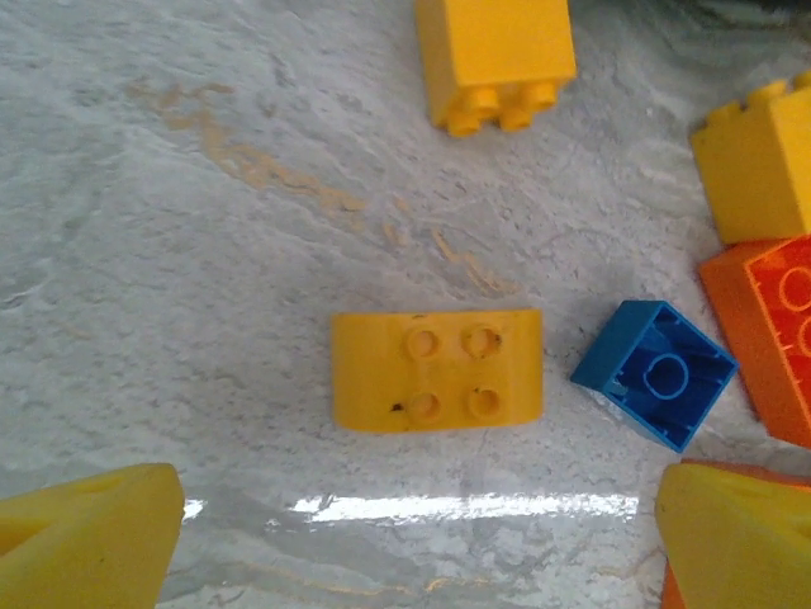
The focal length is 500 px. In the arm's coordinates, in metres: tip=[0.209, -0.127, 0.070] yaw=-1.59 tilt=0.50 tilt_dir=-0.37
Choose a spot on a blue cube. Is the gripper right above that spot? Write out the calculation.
Blue cube: pixel (655, 371)
Spot straight below the gripper: (391, 441)
Gap right in the image: about 0.081 m
Gap up in the image: about 0.016 m
Image right, in the arm's axes = (cos(yaw), sin(yaw)) = (cos(-1.59), sin(-1.59)) = (-0.019, -1.000)
Image up, in the arm's axes = (-sin(yaw), cos(yaw)) = (1.000, -0.019)
Move = gap right * image right + gap up * image up = 0.081 * (-0.019, -1.000) + 0.016 * (1.000, -0.019) = (0.014, -0.081) m
Target = tip + move = (0.209, -0.127) + (0.014, -0.081) = (0.223, -0.208) m
Length of the move = sqrt(0.014^2 + (-0.081)^2) = 0.082 m
Lined up (within 0.02 m)? 0.082 >= 0.02, so no
